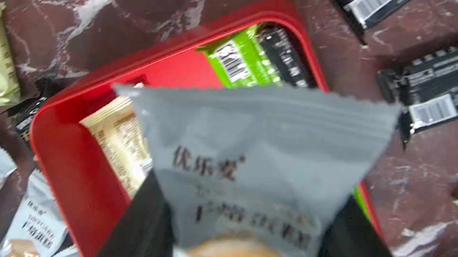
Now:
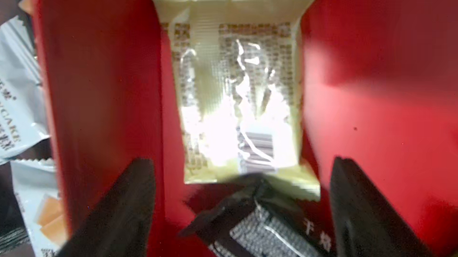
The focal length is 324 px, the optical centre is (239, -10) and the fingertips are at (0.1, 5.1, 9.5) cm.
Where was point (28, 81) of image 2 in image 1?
[49, 200]
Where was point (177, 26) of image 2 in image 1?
[98, 133]
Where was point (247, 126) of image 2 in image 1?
[142, 162]
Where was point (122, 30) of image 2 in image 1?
[78, 148]
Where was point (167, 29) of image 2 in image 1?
[96, 136]
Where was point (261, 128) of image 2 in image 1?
[148, 160]
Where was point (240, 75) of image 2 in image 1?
[129, 141]
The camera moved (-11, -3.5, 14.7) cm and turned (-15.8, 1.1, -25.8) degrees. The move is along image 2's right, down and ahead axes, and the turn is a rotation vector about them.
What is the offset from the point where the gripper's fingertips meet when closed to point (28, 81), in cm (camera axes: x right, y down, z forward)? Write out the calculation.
In image 1: (49, 200)
Lens distortion: small, but non-square pixels can throw off triangulation
Depth by eye ~ 13.9 cm
Right of the camera ~ -9.1 cm
Down from the camera ~ 3.7 cm
Offset = (right, down, depth) - fingertips = (-9.1, 3.7, 13.9) - (0.1, 5.1, 9.5) = (-9.2, -1.4, 4.4) cm
Between the fingers? no
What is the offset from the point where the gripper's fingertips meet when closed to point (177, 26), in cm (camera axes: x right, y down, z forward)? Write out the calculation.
In image 1: (98, 133)
Lens distortion: small
With the camera's turn undone = (98, 133) rotated by (15.8, -1.1, 25.8) degrees = (71, -32)
Shift in x = 71 - 177 = -106 px
Pixels from centre = 71 - 239 = -168 px
Depth = (focal length * move right - pixels from centre * move ahead) / shift = (324 * (-11) - (-168) * 14.7) / (-106) = (-3564 - (-2469.6)) / (-106) = -1094.4 / (-106) = 10.3 cm
Right of the camera = (x - centre x) * depth / focal length = (177 - 239) * 10.3 / 324 = -2.0 cm
Down from the camera = (y - centre y) * depth / focal length = (26 - (-10)) * 10.3 / 324 = 1.1 cm
Offset = (right, down, depth) - fingertips = (-2.0, 1.1, 10.3) - (0.1, 5.1, 9.5) = (-2.1, -4.0, 0.8) cm
Between the fingers? no
